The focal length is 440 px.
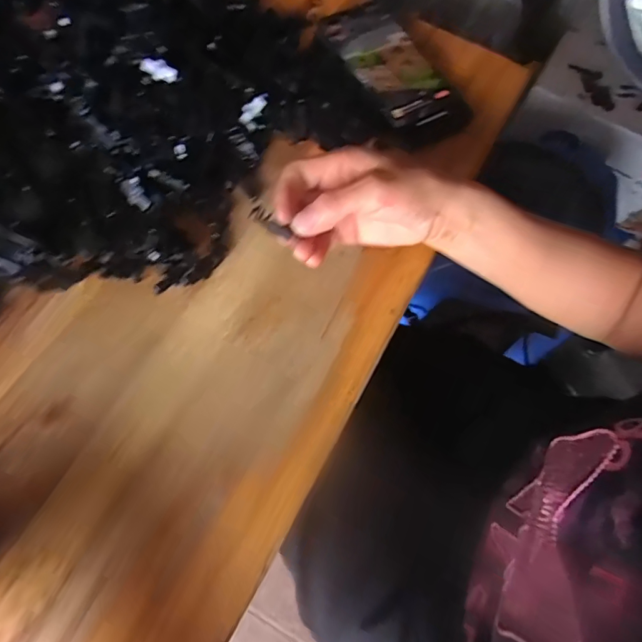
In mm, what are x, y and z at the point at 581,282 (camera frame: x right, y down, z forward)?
(194, -31, 330)

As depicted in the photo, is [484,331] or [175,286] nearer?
[175,286]

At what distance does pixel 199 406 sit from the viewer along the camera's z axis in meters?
0.307

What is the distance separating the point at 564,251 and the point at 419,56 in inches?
9.30

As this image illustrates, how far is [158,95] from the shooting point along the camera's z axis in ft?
1.091

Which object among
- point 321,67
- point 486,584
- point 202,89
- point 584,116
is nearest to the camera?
point 486,584

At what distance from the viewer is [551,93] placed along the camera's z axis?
2.297 feet

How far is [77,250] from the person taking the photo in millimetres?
326

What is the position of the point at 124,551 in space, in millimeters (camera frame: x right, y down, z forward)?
(-120, 138, 284)

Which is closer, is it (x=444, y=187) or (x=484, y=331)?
(x=444, y=187)

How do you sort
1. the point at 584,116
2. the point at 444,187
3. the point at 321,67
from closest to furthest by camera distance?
the point at 444,187 < the point at 321,67 < the point at 584,116

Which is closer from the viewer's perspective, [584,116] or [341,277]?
[341,277]

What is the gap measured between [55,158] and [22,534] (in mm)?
261

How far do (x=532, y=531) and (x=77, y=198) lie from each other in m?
0.376

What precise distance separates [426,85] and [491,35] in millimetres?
474

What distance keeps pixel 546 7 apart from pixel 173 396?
0.838m

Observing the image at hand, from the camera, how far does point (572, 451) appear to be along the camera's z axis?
26.0 centimetres

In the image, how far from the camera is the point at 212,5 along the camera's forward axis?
403mm

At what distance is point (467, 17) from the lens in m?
0.699

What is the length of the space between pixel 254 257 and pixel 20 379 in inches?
7.26

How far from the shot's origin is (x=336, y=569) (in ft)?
1.202

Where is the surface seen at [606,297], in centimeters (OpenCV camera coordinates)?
(21.4, -2.0, 33.3)

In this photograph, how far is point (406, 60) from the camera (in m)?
0.399
